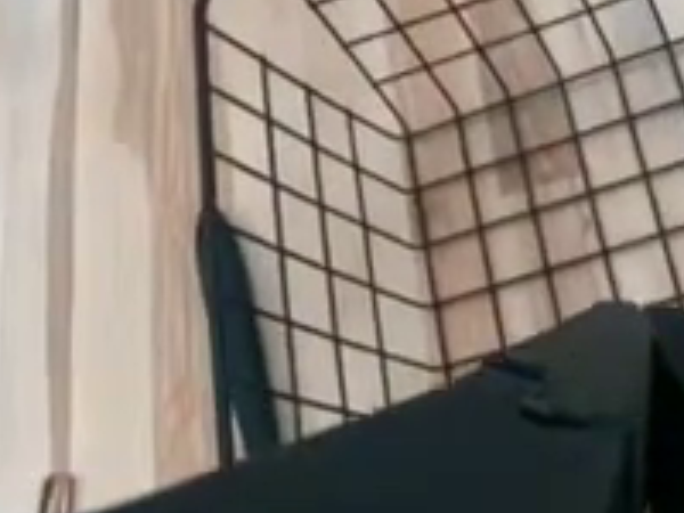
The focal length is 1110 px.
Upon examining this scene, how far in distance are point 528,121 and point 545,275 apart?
0.07 m

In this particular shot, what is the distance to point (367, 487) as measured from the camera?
0.180 feet

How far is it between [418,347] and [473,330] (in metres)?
0.03

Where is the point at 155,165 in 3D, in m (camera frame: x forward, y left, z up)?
(0.583, 0.091, 0.047)

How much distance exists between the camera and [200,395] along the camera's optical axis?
1.715ft

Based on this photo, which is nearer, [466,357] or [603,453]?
[603,453]

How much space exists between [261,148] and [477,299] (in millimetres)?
144

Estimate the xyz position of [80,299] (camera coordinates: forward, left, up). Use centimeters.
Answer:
(57.4, 12.3, -1.9)

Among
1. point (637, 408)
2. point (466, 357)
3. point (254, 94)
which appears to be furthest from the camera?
point (254, 94)

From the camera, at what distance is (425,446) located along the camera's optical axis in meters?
0.06

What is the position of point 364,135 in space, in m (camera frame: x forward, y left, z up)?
(0.533, -0.012, 0.058)

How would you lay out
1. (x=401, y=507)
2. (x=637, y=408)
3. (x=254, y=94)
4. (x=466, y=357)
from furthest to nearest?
1. (x=254, y=94)
2. (x=466, y=357)
3. (x=637, y=408)
4. (x=401, y=507)

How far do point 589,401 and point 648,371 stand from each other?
0.42 inches

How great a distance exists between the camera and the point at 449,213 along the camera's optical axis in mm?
497

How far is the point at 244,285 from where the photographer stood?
526 millimetres

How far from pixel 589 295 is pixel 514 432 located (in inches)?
15.62

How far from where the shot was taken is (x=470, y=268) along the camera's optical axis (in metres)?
0.48

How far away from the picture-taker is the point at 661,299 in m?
0.44

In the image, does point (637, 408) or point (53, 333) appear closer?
point (637, 408)

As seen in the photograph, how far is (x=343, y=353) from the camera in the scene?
49.7cm

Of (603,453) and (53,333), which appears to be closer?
(603,453)

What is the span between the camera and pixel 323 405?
469 millimetres

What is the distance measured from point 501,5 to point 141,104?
0.20 meters
